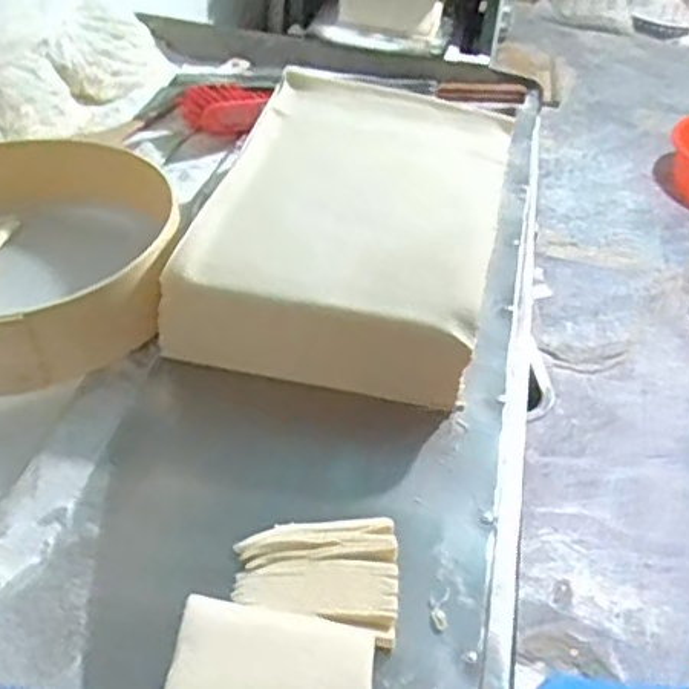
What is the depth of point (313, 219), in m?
0.766
